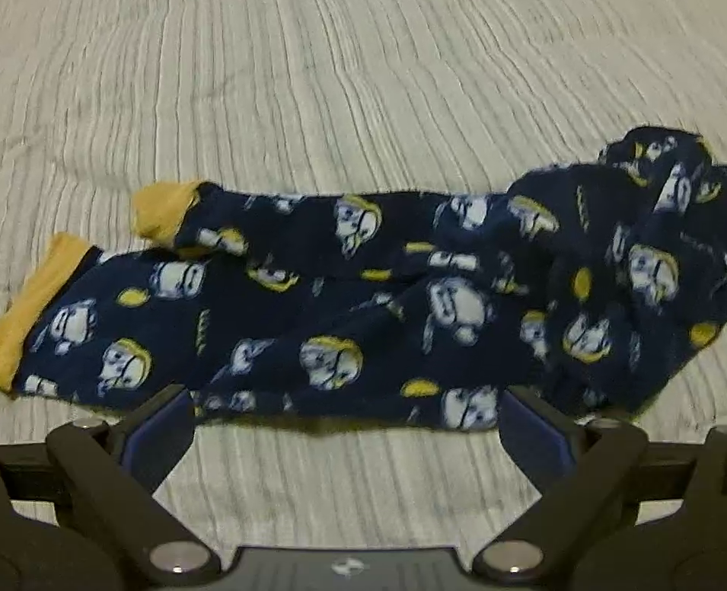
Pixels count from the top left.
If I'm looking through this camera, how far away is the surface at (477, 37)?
69.4 cm
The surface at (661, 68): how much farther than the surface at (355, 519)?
22.5 cm
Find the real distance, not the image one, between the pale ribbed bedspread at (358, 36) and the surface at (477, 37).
15.4 cm
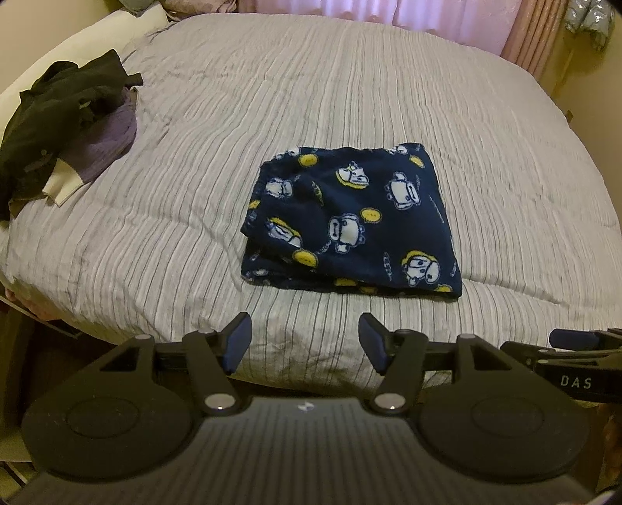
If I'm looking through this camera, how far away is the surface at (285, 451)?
5.0 cm
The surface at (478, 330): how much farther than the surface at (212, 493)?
33.3 cm
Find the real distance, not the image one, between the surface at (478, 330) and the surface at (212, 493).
42.8 cm
